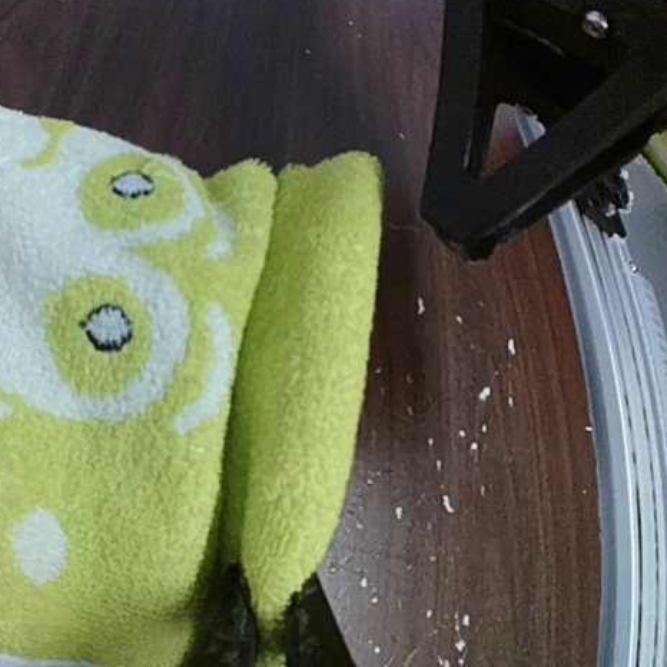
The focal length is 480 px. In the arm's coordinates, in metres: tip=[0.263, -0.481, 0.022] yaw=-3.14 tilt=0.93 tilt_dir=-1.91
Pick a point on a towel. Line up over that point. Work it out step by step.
Towel: pixel (83, 352)
Going straight down, the gripper lands at: (246, 582)
Offset right in the picture ≈ -0.044 m
Offset up in the picture ≈ 0.043 m
Picture right, in the arm's axes = (cos(yaw), sin(yaw)) = (cos(-3.14), sin(-3.14)) = (-1.000, -0.002)
Picture up, in the arm's axes = (-sin(yaw), cos(yaw)) = (0.002, -1.000)
Move = offset right × picture right + offset up × picture up = -0.044 × (-1.000, -0.002) + 0.043 × (0.002, -1.000) = (0.044, -0.043) m
Target = tip + move = (0.263, -0.481) + (0.044, -0.043) = (0.307, -0.524) m
Distance to move = √(0.044² + (-0.043)²) = 0.062 m
Lined up to begin with (within 0.02 m)? 0.062 ≥ 0.02, so no
